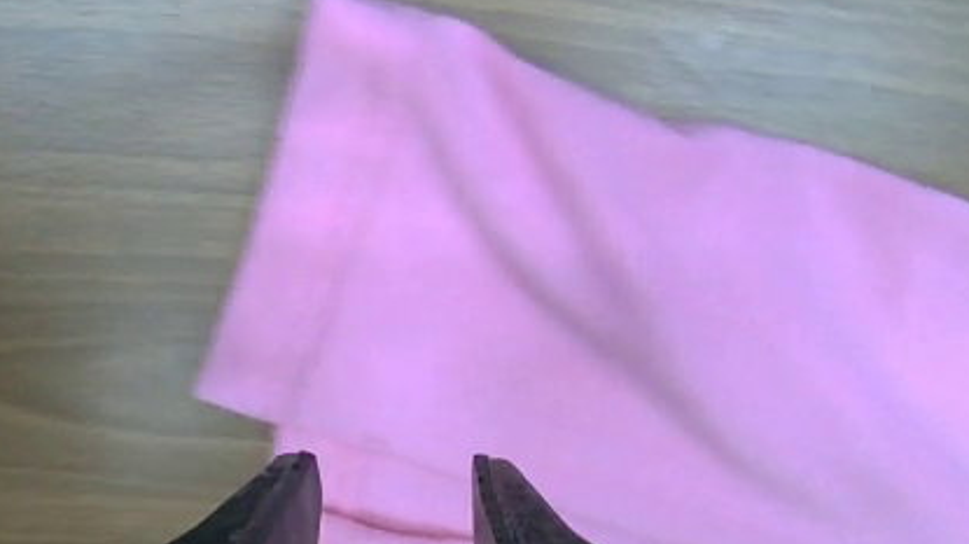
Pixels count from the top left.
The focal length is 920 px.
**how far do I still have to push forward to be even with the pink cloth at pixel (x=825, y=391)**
5.8 centimetres

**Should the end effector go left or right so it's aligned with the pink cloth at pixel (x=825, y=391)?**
Right

